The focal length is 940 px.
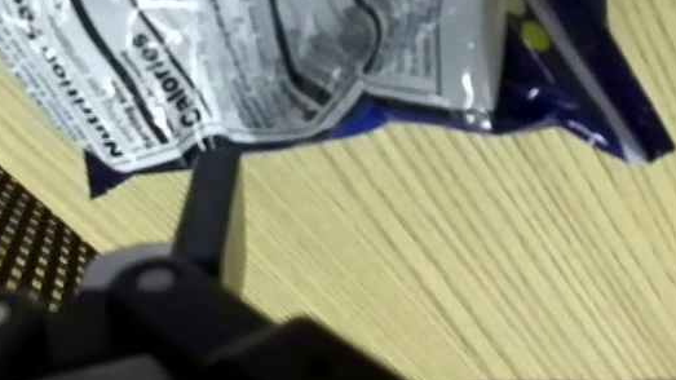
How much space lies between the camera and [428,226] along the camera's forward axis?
27.6 centimetres

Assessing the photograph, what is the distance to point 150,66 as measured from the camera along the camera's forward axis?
171 mm

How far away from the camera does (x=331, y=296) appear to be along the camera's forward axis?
12.40 inches

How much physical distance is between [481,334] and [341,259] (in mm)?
57

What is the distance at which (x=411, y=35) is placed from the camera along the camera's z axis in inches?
5.29

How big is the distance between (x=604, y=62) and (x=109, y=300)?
0.264 ft

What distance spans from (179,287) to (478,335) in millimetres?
219

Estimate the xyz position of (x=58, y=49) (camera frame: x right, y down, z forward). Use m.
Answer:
(-0.052, -0.026, 0.174)

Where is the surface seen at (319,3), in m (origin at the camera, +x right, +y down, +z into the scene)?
(-0.003, -0.027, 0.135)

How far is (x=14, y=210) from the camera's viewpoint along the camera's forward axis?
2.109 feet

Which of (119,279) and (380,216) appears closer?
(119,279)

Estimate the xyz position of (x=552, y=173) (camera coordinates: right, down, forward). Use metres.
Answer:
(0.056, -0.005, 0.250)

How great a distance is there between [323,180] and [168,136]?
0.09 meters

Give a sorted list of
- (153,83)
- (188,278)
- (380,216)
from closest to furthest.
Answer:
(188,278)
(153,83)
(380,216)

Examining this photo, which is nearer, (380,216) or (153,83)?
(153,83)

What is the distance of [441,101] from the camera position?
0.460 feet

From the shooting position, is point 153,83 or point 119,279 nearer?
point 119,279

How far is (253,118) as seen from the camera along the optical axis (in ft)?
0.53

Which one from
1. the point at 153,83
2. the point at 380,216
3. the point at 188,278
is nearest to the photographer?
the point at 188,278

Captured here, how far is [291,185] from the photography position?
27.1 centimetres

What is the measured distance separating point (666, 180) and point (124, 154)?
0.14 metres

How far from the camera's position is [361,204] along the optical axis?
0.27 metres

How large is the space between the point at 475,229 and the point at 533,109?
0.439 feet
